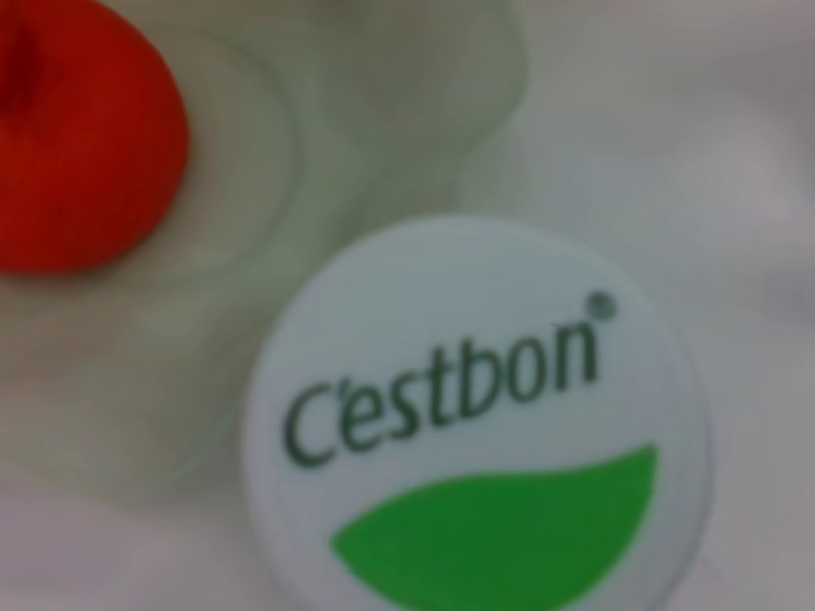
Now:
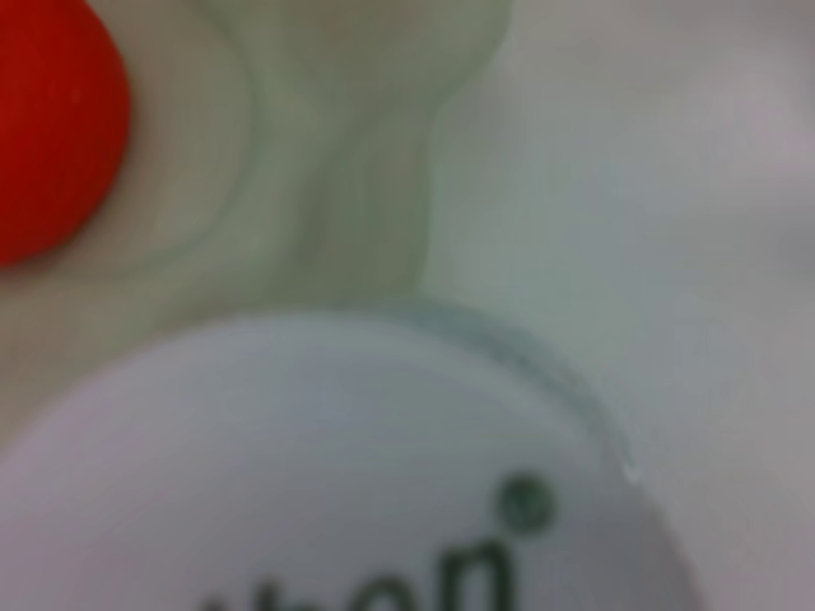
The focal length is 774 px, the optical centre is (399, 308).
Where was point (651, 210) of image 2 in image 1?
[643, 253]
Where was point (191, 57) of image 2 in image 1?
[243, 103]
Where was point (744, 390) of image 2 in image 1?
[722, 414]
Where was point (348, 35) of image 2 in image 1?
[382, 90]
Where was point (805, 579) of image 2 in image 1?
[775, 586]
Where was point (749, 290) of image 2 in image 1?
[728, 327]
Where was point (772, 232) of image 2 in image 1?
[748, 277]
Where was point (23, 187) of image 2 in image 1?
[99, 204]
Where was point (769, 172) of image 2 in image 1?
[747, 225]
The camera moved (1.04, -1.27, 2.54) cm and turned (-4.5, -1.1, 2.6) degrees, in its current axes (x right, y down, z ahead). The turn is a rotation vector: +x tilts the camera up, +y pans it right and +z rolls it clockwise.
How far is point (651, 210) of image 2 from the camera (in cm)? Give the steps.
Same point in image 1: (643, 253)
Lens distortion: small
With the camera's turn undone = (643, 253) rotated by (4.5, 1.1, -2.6) degrees = (658, 179)
Disparity in y = 179 - 210 = -31 px
Pixels from centre = 179 - 308 = -129 px
Depth = (focal length * move down - pixels from centre * move ahead) / disparity = (774 * (-1.27) - (-129) * 2.54) / (-31) = (-982.98 - (-327.66)) / (-31) = -655.32 / (-31) = 21.1 cm
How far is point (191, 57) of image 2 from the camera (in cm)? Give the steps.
Same point in image 1: (243, 103)
Lens distortion: small
With the camera's turn undone = (243, 103) rotated by (4.5, 1.1, -2.6) degrees = (244, 45)
Disparity in x = 244 - 191 = 53 px
Pixels from centre = 244 - 399 = -155 px
Depth = (focal length * move right - pixels from centre * move ahead) / disparity = (774 * 1.04 - (-155) * 2.54) / 53 = (804.96 - (-393.7)) / 53 = 1198.66 / 53 = 22.6 cm
